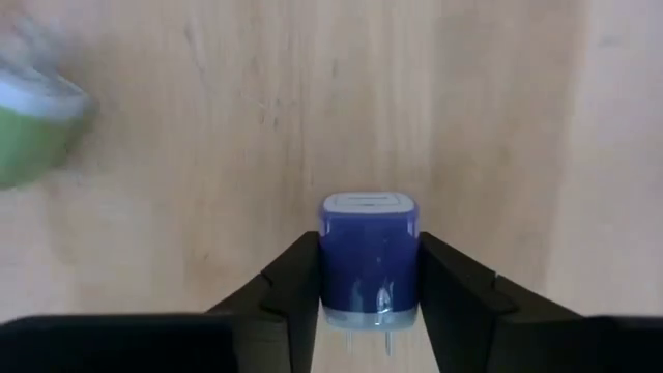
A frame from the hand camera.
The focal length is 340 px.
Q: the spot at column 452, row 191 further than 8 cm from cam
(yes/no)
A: Yes
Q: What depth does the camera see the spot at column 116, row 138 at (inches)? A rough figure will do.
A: The depth of the spot at column 116, row 138 is 5 in.
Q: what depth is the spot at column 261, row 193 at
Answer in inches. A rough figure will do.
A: Measured from the camera, the spot at column 261, row 193 is 5 in away.
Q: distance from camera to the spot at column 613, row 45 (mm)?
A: The spot at column 613, row 45 has a depth from the camera of 117 mm.
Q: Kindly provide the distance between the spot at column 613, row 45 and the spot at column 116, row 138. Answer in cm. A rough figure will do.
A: Going straight from the spot at column 613, row 45 to the spot at column 116, row 138 covers 18 cm.
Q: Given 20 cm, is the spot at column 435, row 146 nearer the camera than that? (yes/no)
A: Yes
